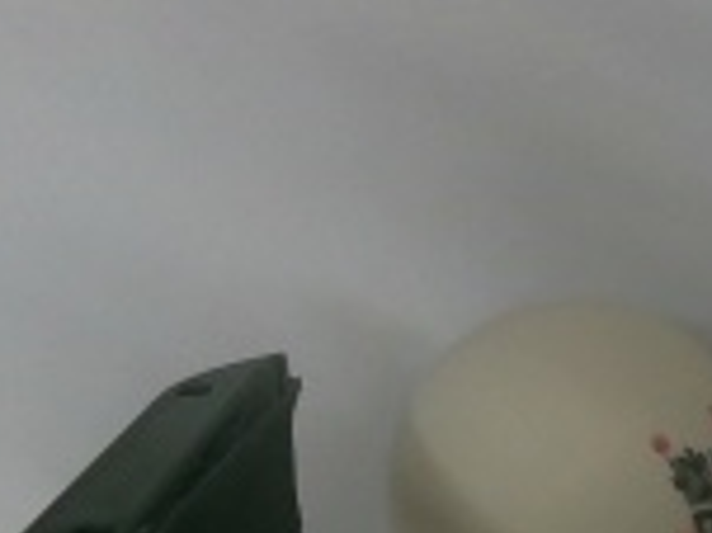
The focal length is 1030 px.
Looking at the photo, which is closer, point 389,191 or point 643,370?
point 643,370

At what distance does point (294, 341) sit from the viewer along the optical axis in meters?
0.138

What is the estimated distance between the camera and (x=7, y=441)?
5.54 inches

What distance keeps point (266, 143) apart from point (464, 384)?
0.196 ft

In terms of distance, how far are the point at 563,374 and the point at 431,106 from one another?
0.062m

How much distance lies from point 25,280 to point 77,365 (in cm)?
1.4

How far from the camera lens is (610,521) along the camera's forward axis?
88mm

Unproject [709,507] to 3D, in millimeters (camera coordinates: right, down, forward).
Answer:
(32, 22, 88)

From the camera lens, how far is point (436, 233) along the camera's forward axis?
140 millimetres

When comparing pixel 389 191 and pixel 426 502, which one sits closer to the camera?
pixel 426 502

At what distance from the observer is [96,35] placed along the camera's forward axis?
6.18 inches

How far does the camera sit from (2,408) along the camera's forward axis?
142mm

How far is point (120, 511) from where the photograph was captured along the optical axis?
7.1cm

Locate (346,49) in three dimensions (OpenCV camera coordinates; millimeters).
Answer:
(-1, -30, 150)

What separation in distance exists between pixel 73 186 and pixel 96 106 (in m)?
0.012

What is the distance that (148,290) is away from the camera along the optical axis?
14.4 cm

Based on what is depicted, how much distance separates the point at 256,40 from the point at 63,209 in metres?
0.036

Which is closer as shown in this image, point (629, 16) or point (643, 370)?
point (643, 370)

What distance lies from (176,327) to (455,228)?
0.039m

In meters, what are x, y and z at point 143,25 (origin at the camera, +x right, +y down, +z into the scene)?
(-0.029, -0.034, 0.156)

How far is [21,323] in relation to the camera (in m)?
0.145
